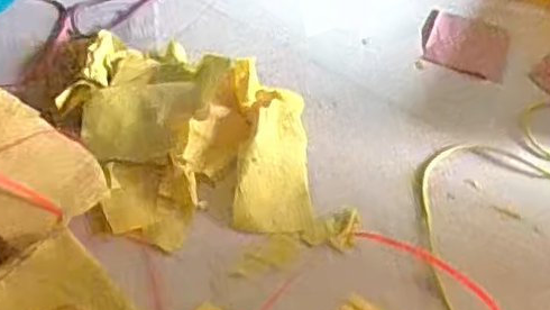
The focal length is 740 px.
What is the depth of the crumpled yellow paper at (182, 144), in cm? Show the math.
Edge pixels: (52, 105), (304, 105)
Actual size ≈ 42.1 cm
Size in the image = 304 - 52 = 252 px
Distance from the camera = focal length · actual size / size in the image = 740 · 42.1 / 252 = 123.6 cm
